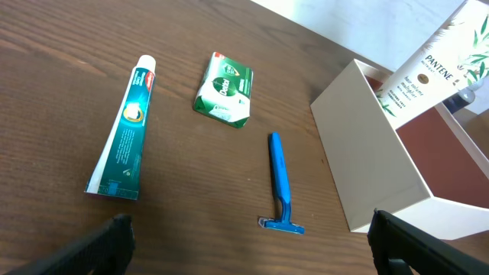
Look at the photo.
fingertip-nearest of the green soap packet at (223, 98), the razor	the razor
